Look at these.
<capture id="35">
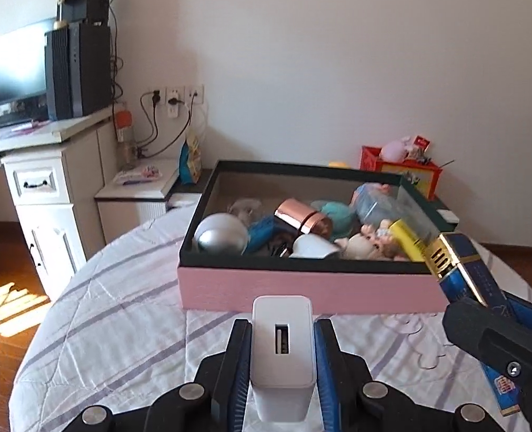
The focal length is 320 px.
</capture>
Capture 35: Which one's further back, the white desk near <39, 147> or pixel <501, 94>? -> Pixel <501, 94>
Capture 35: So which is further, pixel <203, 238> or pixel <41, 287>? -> Pixel <41, 287>
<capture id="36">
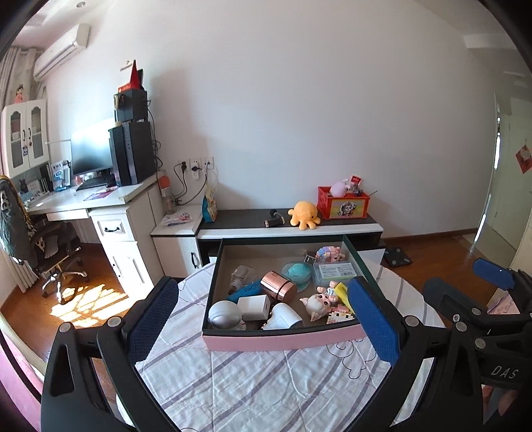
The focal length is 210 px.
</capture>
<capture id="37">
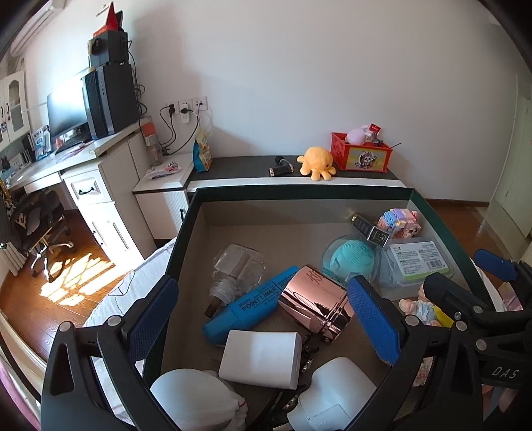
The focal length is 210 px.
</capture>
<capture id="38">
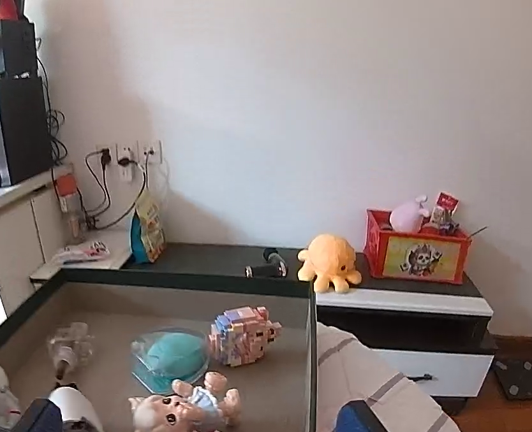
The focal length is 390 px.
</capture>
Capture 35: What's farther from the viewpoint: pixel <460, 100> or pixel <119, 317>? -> Pixel <460, 100>
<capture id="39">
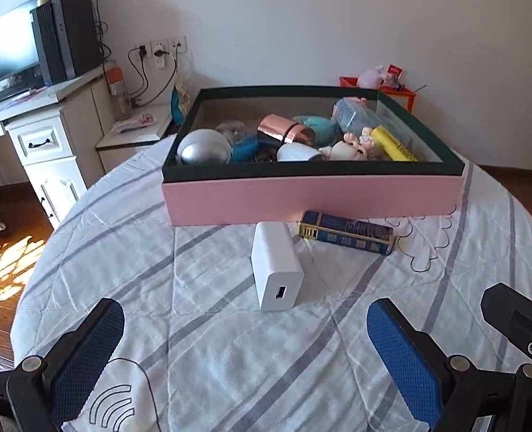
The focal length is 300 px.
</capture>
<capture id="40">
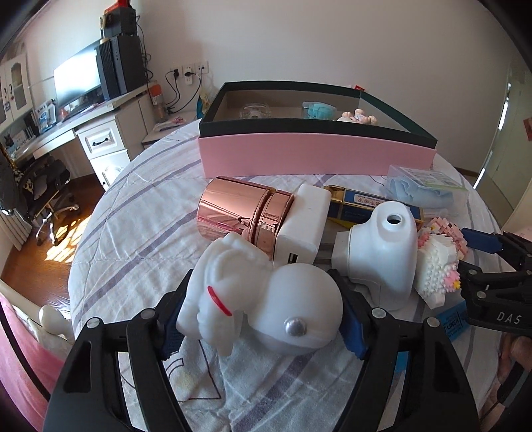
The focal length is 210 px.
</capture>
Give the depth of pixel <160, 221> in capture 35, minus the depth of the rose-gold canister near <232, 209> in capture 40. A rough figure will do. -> 29 centimeters
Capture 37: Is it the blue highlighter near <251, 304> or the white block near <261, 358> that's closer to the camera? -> The white block
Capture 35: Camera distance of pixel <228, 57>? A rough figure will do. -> 127 centimeters
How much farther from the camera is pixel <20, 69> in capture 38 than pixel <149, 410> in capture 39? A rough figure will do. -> 98 centimeters
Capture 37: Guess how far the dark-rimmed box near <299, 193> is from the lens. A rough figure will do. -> 22 centimeters
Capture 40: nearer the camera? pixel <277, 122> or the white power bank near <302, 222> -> The white power bank near <302, 222>
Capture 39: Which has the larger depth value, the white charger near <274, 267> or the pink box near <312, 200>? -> The pink box
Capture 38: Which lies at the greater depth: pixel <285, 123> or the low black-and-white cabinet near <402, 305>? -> Pixel <285, 123>
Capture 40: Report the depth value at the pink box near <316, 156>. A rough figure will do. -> 19 centimeters
